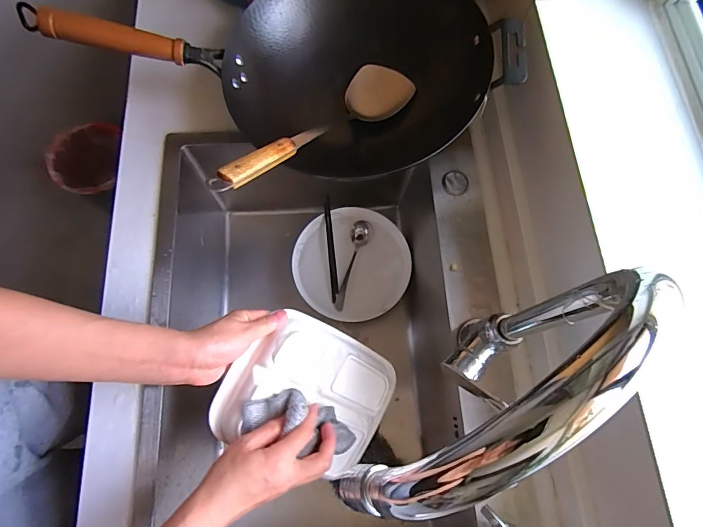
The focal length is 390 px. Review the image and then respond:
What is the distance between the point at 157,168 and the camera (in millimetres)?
558

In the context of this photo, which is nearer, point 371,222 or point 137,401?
point 137,401

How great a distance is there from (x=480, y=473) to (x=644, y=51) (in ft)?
1.84

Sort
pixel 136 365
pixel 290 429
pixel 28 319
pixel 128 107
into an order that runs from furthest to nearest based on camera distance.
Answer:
pixel 128 107 > pixel 290 429 > pixel 136 365 > pixel 28 319

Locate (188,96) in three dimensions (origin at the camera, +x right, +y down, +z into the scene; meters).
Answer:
(-0.243, -0.248, 0.587)

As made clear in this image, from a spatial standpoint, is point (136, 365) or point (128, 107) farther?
point (128, 107)

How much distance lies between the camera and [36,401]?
1.618 feet

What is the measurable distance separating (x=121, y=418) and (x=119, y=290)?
15.4 cm

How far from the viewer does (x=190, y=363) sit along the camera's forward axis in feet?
1.32

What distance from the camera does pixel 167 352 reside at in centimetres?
39.3

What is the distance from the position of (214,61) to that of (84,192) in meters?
0.83

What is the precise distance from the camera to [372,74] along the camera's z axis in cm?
57.8

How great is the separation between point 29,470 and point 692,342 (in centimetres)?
81.5

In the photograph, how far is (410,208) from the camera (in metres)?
0.78

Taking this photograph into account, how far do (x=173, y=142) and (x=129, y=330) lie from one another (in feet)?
0.98

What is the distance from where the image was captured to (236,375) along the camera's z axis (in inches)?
18.37

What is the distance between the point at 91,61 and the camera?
1002mm

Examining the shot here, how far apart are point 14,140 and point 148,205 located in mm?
1124

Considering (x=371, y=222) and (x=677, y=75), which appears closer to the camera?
(x=677, y=75)

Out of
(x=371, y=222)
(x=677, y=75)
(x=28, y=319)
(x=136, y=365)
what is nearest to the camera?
(x=28, y=319)

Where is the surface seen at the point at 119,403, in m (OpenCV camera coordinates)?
(-0.272, 0.164, 0.463)

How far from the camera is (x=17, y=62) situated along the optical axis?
3.356ft

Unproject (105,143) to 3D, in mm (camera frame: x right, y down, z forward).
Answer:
(-791, -386, 1268)
